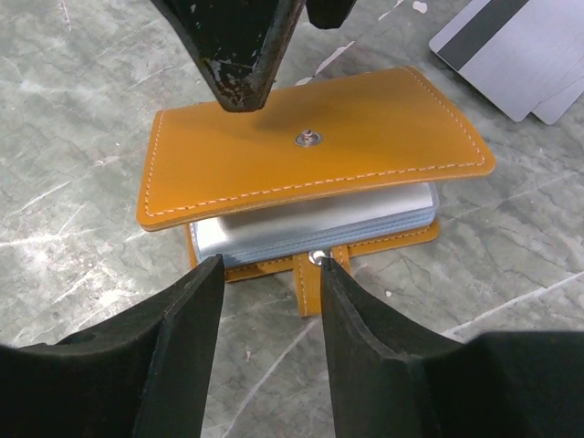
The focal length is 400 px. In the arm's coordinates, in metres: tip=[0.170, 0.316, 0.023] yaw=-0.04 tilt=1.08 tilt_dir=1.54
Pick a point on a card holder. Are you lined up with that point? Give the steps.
Card holder: at (228, 166)
Going straight down, the gripper lands at: (271, 269)
Gap right in the image ≈ -0.011 m
Gap up in the image ≈ 0.028 m
Image right, in the arm's axes = (cos(yaw), sin(yaw)) = (cos(-0.04), sin(-0.04)) = (0.999, -0.040)
Image up, in the arm's axes = (-sin(yaw), cos(yaw)) = (0.040, 0.999)
Move = gap right · image right + gap up · image up = -0.011 · (0.999, -0.040) + 0.028 · (0.040, 0.999) = (-0.010, 0.028) m
Target = tip + move = (0.170, 0.316) + (-0.010, 0.028) = (0.160, 0.344) m
Distance to move = √((-0.010)² + 0.028²) = 0.030 m
Lined up (within 0.02 m)? 0.030 ≥ 0.02, so no
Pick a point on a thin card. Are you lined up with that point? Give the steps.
Thin card: at (513, 46)
Going straight down, the gripper lands at: (271, 269)
Gap right in the image ≈ 0.110 m
Gap up in the image ≈ 0.101 m
Image right, in the arm's axes = (cos(yaw), sin(yaw)) = (cos(-0.04), sin(-0.04)) = (0.999, -0.040)
Image up, in the arm's axes = (-sin(yaw), cos(yaw)) = (0.040, 0.999)
Move = gap right · image right + gap up · image up = 0.110 · (0.999, -0.040) + 0.101 · (0.040, 0.999) = (0.114, 0.096) m
Target = tip + move = (0.170, 0.316) + (0.114, 0.096) = (0.284, 0.412) m
Distance to move = √(0.114² + 0.096²) = 0.149 m
Lined up (within 0.02 m)? 0.149 ≥ 0.02, so no
